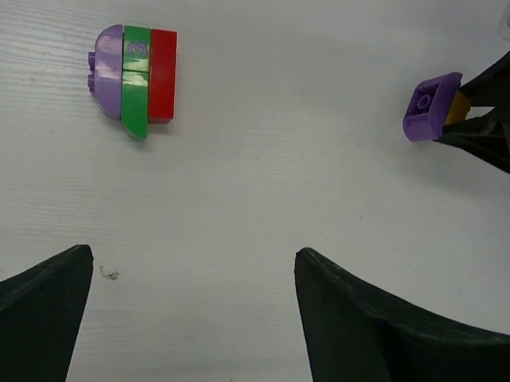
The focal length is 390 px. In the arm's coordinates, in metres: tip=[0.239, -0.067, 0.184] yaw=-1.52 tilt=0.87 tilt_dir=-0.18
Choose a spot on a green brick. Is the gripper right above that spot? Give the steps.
Green brick: at (137, 37)
Spot straight below the gripper: (144, 222)
Error right in the image ≈ -0.009 m
Error up in the image ≈ 0.134 m
Image right, in the arm's axes = (cos(yaw), sin(yaw)) = (cos(-1.52), sin(-1.52)) = (0.051, -0.999)
Image up, in the arm's axes = (-sin(yaw), cos(yaw)) = (0.999, 0.051)
Move = error right * image right + error up * image up = -0.009 * (0.051, -0.999) + 0.134 * (0.999, 0.051) = (0.133, 0.016) m
Target = tip + move = (0.239, -0.067) + (0.133, 0.016) = (0.372, -0.051) m
Distance to move = sqrt(0.133^2 + 0.016^2) = 0.134 m
Lined up (within 0.02 m)? 0.134 >= 0.02, so no
